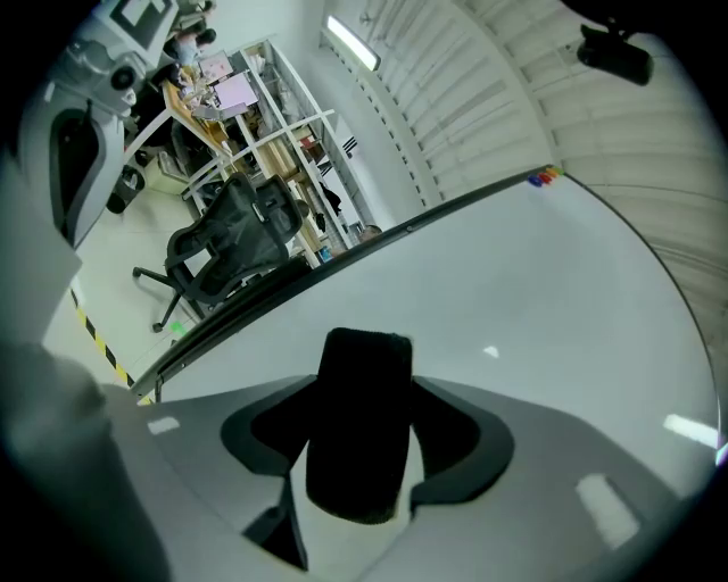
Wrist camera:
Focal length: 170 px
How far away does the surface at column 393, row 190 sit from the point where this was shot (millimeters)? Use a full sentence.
Measured from the camera, the surface at column 393, row 190 is 2843 mm away.
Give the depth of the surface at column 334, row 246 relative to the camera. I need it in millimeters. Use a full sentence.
From the viewpoint of this photo, the surface at column 334, row 246 is 2052 mm away.
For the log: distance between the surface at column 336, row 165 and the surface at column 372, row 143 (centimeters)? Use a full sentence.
The estimated distance from the surface at column 372, row 143 to the surface at column 336, row 165 is 108.6 cm.
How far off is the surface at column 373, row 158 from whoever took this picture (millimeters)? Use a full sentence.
The surface at column 373, row 158 has a depth from the camera of 2565 mm.
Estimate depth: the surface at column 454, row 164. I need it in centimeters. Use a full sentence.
From the lens, the surface at column 454, row 164 is about 185.5 cm away.
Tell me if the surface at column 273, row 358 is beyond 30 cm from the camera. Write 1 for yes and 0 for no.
0
